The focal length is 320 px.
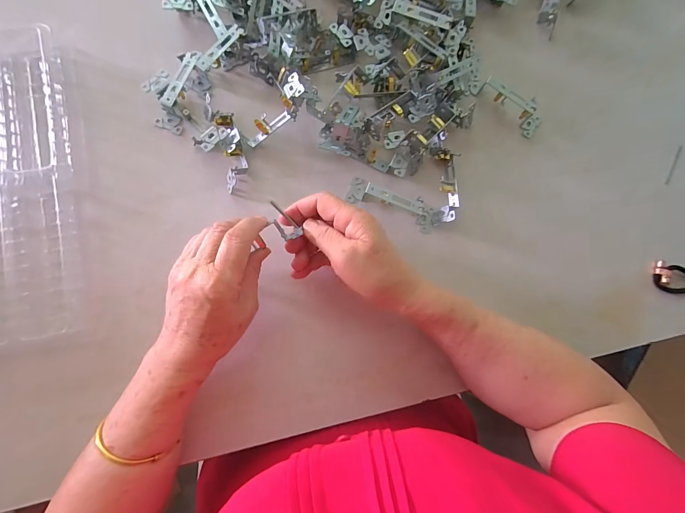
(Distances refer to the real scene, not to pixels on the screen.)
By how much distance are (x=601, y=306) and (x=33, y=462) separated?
26.15 inches

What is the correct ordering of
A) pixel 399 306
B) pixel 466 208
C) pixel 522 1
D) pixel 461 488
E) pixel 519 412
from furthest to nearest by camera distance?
pixel 522 1 > pixel 466 208 > pixel 519 412 > pixel 399 306 > pixel 461 488

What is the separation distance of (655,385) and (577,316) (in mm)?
903

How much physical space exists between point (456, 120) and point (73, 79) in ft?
1.49

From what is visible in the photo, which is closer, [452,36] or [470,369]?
[470,369]

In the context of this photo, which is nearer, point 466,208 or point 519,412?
point 519,412

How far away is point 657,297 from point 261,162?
19.66 inches

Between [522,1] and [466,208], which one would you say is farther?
[522,1]

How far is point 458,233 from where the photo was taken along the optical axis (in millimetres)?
377

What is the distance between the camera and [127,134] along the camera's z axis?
35.6 cm

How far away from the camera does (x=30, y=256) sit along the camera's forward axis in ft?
1.04

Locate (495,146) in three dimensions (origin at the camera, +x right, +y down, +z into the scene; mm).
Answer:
(189, -136, 400)

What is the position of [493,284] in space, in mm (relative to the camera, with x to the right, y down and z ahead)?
(172, 32, 367)

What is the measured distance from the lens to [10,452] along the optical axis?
307 millimetres

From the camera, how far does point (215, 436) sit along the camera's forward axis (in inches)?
12.36

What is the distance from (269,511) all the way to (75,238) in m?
0.33

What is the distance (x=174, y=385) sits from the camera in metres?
0.26

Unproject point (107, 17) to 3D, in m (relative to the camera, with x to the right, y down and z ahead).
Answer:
(-0.286, -0.289, 0.377)

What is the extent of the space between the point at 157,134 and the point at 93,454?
0.32 metres

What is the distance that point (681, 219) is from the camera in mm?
418

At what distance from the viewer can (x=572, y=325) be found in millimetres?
405

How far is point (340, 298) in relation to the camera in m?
0.34

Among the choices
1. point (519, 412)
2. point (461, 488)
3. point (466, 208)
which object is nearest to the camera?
point (461, 488)
